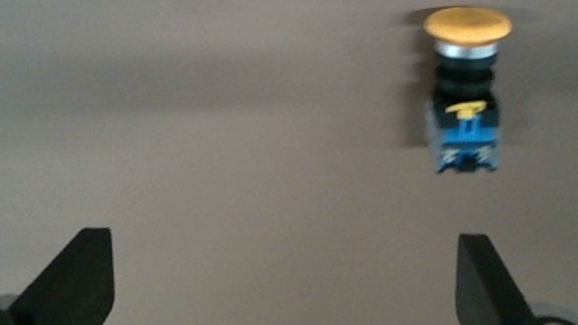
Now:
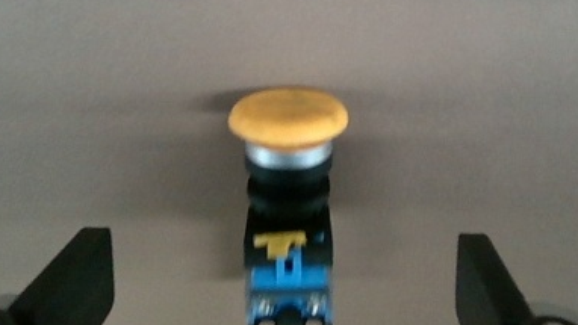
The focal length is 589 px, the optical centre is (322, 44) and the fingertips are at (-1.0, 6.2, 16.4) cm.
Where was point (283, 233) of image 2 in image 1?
[469, 102]
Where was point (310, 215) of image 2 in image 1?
[482, 92]
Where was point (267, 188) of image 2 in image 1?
[454, 72]
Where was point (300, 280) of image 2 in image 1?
[475, 136]
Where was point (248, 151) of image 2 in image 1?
[438, 48]
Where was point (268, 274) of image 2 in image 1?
[452, 132]
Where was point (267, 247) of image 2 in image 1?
[458, 111]
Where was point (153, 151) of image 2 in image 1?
[364, 52]
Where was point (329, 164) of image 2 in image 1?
[497, 56]
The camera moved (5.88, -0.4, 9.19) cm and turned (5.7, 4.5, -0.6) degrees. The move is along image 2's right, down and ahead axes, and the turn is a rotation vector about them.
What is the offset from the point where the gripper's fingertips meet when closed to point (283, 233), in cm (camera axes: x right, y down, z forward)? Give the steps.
Same point in image 1: (469, 102)
Lens distortion: small
With the camera's turn undone = (469, 102) rotated by (-5.7, -4.5, 0.6) degrees = (422, 162)
Shift in x = 422 - 283 = 139 px
Pixels from centre = 422 - 322 = 100 px
Depth = (focal length * move right - pixels from centre * move ahead) / shift = (589 * 5.88 - 100 * 9.19) / 139 = (3463.32 - 919) / 139 = 2544.32 / 139 = 18.3 cm
Right of the camera = (x - centre x) * depth / focal length = (283 - 322) * 18.3 / 589 = -1.2 cm
Down from the camera = (y - centre y) * depth / focal length = (233 - 44) * 18.3 / 589 = 5.9 cm
From the fingertips = (right, down, depth) - fingertips = (-1.2, 5.9, 18.3) - (-1.0, 6.2, 16.4) = (-0.2, -0.3, 1.9) cm
Between the fingers? no
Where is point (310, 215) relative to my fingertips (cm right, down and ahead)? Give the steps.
Same point in image 1: (482, 92)
Lens distortion: small
With the camera's turn undone = (482, 92) rotated by (-5.7, -4.5, 0.6) degrees = (434, 152)
Shift in x = 434 - 310 = 124 px
Pixels from centre = 434 - 322 = 112 px
Depth = (focal length * move right - pixels from centre * move ahead) / shift = (589 * 5.88 - 112 * 9.19) / 124 = (3463.32 - 1029.28) / 124 = 2434.04 / 124 = 19.6 cm
Right of the camera = (x - centre x) * depth / focal length = (310 - 322) * 19.6 / 589 = -0.4 cm
Down from the camera = (y - centre y) * depth / focal length = (215 - 44) * 19.6 / 589 = 5.7 cm
From the fingertips = (right, down, depth) - fingertips = (-0.4, 5.7, 19.6) - (-1.0, 6.2, 16.4) = (0.6, -0.5, 3.2) cm
Between the fingers? no
